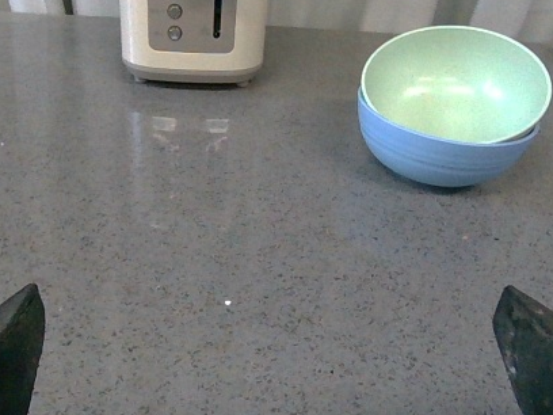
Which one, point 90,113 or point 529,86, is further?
point 90,113

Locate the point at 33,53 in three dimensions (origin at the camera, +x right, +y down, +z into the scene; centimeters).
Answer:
(-29.4, -18.6, 61.9)

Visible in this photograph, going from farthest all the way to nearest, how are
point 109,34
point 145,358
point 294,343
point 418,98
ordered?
point 109,34
point 418,98
point 294,343
point 145,358

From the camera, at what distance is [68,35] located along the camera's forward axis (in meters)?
0.680

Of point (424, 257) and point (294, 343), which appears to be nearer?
point (294, 343)

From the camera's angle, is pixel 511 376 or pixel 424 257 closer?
pixel 511 376

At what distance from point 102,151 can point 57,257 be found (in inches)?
5.46

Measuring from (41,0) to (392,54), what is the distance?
1.795 feet

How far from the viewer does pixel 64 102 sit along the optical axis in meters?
0.508

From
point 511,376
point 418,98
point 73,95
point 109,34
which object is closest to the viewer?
point 511,376

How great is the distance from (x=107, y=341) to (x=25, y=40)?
0.529 m

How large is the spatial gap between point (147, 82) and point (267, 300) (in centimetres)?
34.3

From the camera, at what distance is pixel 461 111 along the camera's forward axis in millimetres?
470

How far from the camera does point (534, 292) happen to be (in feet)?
1.134

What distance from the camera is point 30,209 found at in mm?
358

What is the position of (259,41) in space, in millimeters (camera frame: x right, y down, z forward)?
(-18, -168, 544)

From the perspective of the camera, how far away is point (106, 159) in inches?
16.73

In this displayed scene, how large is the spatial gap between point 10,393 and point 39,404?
17.9 cm

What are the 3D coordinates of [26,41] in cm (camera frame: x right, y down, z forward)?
(-32.0, -21.3, 65.4)

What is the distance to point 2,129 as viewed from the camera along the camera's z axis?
45.1 centimetres

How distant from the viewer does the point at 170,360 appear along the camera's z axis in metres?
0.268

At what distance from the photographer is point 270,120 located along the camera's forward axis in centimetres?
51.2

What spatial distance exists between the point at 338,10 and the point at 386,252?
0.521m
